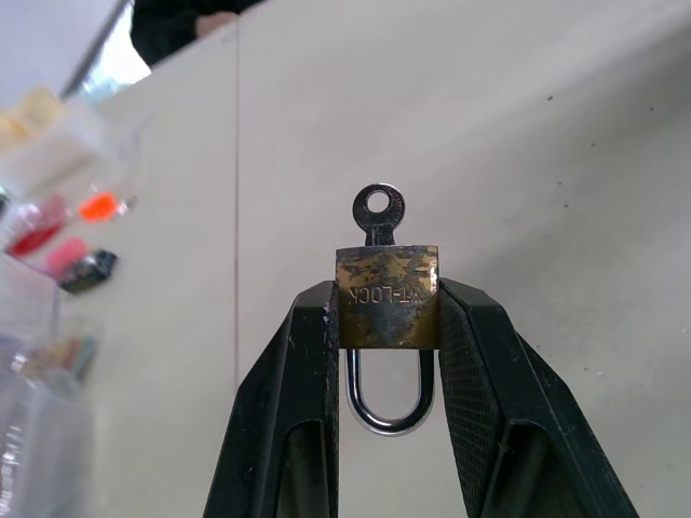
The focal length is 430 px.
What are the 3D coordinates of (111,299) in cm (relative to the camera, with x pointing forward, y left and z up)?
(33.1, 18.3, -3.0)

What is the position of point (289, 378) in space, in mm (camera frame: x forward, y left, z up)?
(66, 9, -18)

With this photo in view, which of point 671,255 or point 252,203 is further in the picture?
point 252,203

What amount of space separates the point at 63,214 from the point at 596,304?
1.607 feet

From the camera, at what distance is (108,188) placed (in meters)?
0.445

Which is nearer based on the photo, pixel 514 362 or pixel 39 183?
pixel 514 362

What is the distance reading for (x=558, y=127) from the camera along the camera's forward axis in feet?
0.804

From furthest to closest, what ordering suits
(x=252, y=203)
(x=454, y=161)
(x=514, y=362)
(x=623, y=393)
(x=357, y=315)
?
(x=252, y=203)
(x=454, y=161)
(x=623, y=393)
(x=357, y=315)
(x=514, y=362)

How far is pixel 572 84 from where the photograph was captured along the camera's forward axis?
0.257m

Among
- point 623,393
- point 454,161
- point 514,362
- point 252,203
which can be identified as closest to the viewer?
point 514,362

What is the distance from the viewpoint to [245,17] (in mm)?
609

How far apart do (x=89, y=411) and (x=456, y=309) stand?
277 mm

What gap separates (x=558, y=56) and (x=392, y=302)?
0.263 meters

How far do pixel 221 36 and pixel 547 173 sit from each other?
0.551m

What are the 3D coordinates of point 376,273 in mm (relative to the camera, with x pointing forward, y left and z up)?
(98, -7, -3)

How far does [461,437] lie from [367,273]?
40 mm

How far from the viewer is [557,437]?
0.057m

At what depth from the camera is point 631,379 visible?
168 millimetres

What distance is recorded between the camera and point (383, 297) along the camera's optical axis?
9.6 cm

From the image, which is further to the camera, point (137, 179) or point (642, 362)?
point (137, 179)

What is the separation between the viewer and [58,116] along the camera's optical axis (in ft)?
1.612

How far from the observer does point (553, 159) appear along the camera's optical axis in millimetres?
236

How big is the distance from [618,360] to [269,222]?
0.742 feet
